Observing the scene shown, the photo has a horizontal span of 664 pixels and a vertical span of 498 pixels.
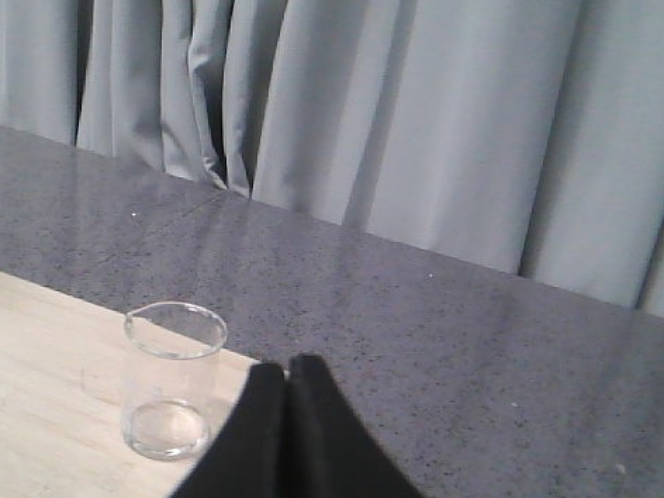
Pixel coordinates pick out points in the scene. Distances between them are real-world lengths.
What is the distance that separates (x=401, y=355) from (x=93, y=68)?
0.500 meters

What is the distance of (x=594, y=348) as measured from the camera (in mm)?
587

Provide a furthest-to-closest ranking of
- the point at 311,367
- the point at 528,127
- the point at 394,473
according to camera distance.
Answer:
the point at 528,127 → the point at 311,367 → the point at 394,473

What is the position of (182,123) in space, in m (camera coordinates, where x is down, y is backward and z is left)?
(-0.140, -0.752, 0.166)

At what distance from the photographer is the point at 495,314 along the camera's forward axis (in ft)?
1.995

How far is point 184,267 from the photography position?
571 mm

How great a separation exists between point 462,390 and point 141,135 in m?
0.482

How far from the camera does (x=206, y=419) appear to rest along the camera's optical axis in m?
0.349

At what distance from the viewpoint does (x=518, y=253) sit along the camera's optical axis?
2.316 feet

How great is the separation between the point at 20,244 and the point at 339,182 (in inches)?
13.23

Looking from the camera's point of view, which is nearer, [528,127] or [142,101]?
[528,127]

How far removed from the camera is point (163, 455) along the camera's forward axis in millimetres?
338

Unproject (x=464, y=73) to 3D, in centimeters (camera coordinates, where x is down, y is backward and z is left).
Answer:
(-16.5, -65.0, -12.4)

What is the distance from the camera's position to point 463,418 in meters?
0.453

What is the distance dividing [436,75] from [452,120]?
0.048 meters

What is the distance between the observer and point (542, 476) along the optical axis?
1.363 feet

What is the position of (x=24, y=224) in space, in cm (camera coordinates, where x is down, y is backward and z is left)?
(-2.1, -58.4, 26.6)

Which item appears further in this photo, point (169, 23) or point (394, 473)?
point (169, 23)

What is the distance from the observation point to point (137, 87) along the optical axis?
755 millimetres

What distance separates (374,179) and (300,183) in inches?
3.21

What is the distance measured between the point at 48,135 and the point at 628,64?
635mm

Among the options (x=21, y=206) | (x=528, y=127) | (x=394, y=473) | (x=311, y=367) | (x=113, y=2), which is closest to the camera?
(x=394, y=473)

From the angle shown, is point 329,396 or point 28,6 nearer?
point 329,396
